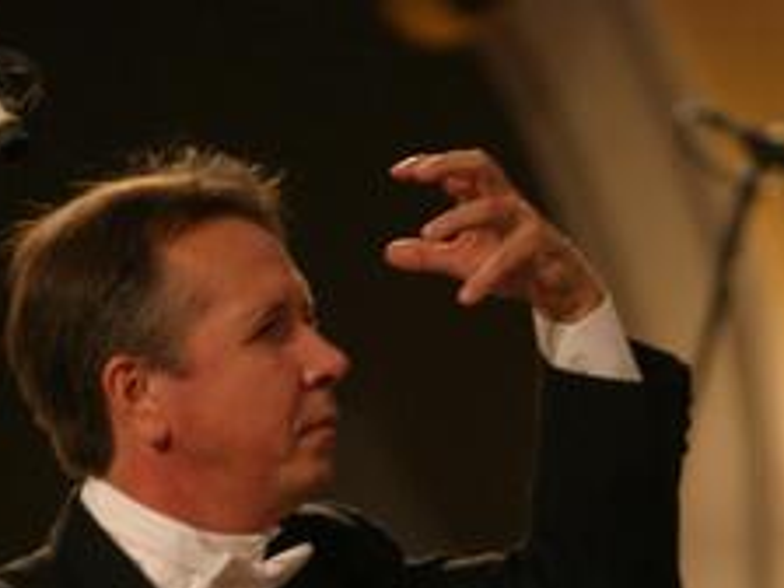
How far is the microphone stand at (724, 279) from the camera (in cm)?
893.7
